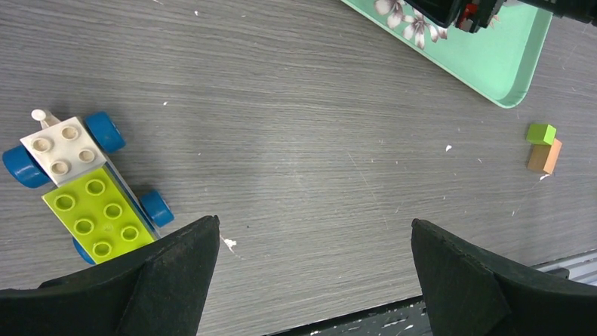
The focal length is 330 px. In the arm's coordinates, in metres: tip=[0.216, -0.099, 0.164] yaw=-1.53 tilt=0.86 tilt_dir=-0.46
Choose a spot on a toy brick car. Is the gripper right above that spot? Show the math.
Toy brick car: at (112, 222)
Spot straight below the gripper: (231, 182)
Error right in the image ≈ -0.085 m
Error up in the image ≈ -0.010 m
Image right, in the arm's axes = (cos(yaw), sin(yaw)) = (cos(-1.53), sin(-1.53)) = (0.041, -0.999)
Image up, in the arm's axes = (-sin(yaw), cos(yaw)) = (0.999, 0.041)
Move = error right · image right + error up · image up = -0.085 · (0.041, -0.999) + (-0.010) · (0.999, 0.041) = (-0.013, 0.085) m
New position = tip + move = (0.216, -0.099) + (-0.013, 0.085) = (0.203, -0.014) m
Length of the move = √((-0.013)² + 0.085²) = 0.086 m
Lined up (within 0.02 m)? 0.086 ≥ 0.02, so no
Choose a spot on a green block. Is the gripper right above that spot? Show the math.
Green block: at (540, 135)
Spot straight below the gripper: (231, 182)
Error right in the image ≈ 0.430 m
Error up in the image ≈ 0.040 m
Image right, in the arm's axes = (cos(yaw), sin(yaw)) = (cos(-1.53), sin(-1.53)) = (0.041, -0.999)
Image up, in the arm's axes = (-sin(yaw), cos(yaw)) = (0.999, 0.041)
Move = error right · image right + error up · image up = 0.430 · (0.041, -0.999) + 0.040 · (0.999, 0.041) = (0.058, -0.428) m
New position = tip + move = (0.216, -0.099) + (0.058, -0.428) = (0.274, -0.527) m
Length of the move = √(0.058² + (-0.428)²) = 0.432 m
Lined up (within 0.02 m)? 0.432 ≥ 0.02, so no
